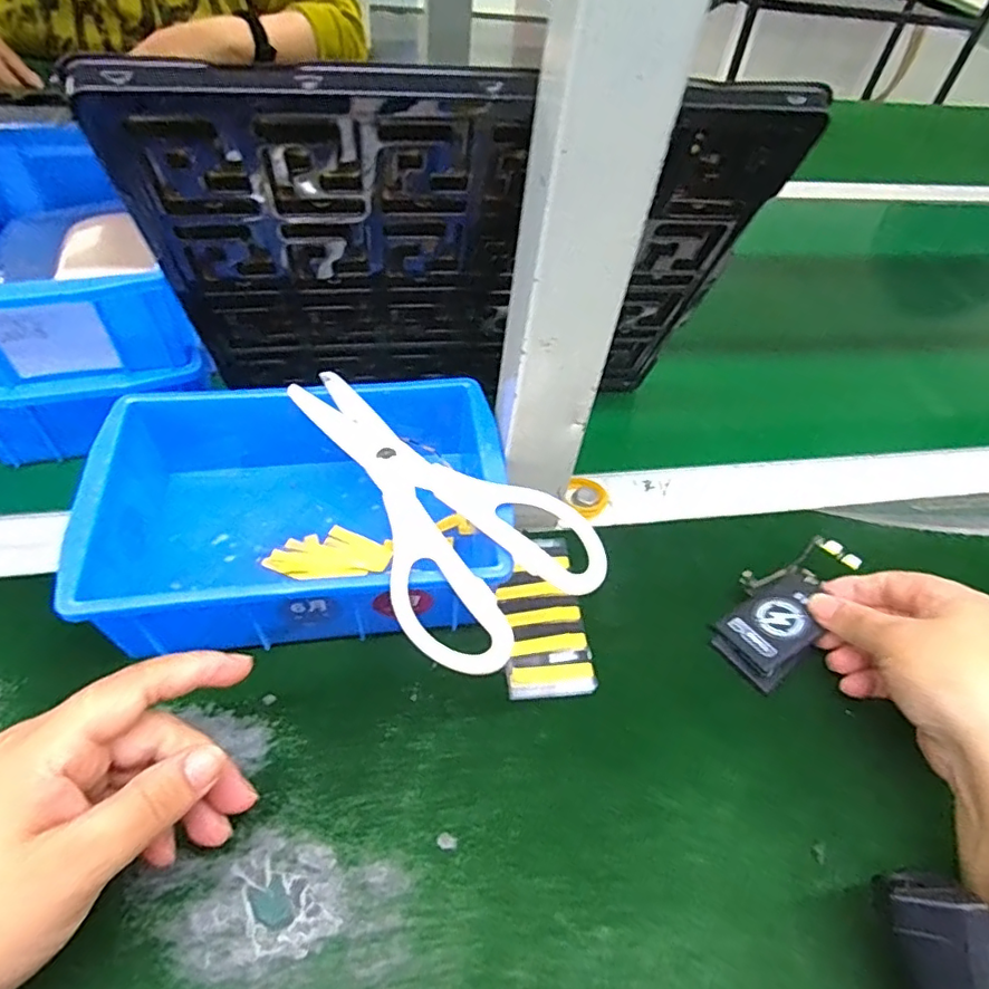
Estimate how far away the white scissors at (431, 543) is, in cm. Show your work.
Edge pixels: (287, 389), (511, 657)
Real size parallel to the image plane ≈ 17.1 cm
Size in the image = √((511 - 287)² + (657 - 389)²) = 349 px
Focal length ≈ 630 px
Depth = focal length · real size / size in the image = 630 · 17.1 / 349 = 30.9 cm
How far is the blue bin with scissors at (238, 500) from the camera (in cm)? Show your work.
Edge pixels: (75, 500), (505, 479)
Real size parallel to the image plane ≈ 22.8 cm
Size in the image = √((505 - 75)² + (500 - 479)²) = 431 px
Depth = focal length · real size / size in the image = 630 · 22.8 / 431 = 33.3 cm
